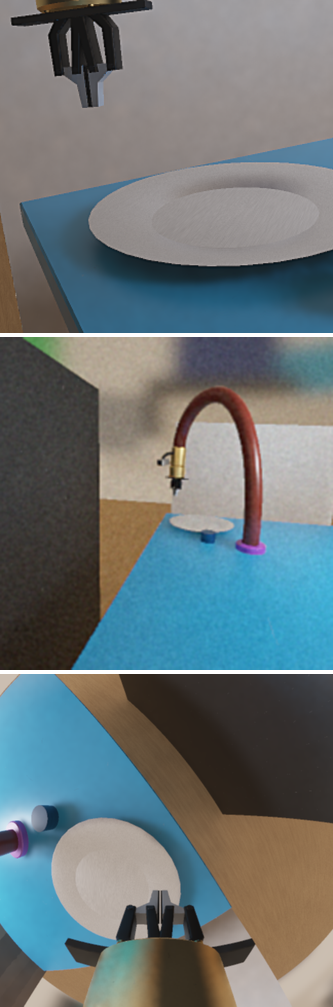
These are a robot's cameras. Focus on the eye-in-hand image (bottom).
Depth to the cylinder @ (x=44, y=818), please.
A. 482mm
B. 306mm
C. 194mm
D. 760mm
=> C.
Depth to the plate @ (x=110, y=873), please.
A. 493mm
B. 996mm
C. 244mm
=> C.
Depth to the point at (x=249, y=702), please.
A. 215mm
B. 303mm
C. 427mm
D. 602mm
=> A.
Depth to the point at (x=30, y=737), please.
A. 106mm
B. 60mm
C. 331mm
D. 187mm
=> D.
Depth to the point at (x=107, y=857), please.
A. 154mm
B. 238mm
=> B.
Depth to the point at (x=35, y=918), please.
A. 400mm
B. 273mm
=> B.
